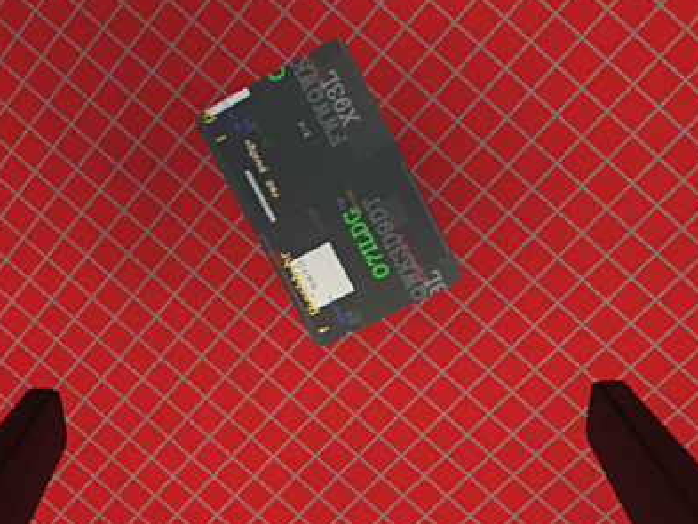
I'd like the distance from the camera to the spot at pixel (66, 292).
9.4 in
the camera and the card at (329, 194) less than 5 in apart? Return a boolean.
False
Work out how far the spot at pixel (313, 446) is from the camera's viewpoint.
9.6 in
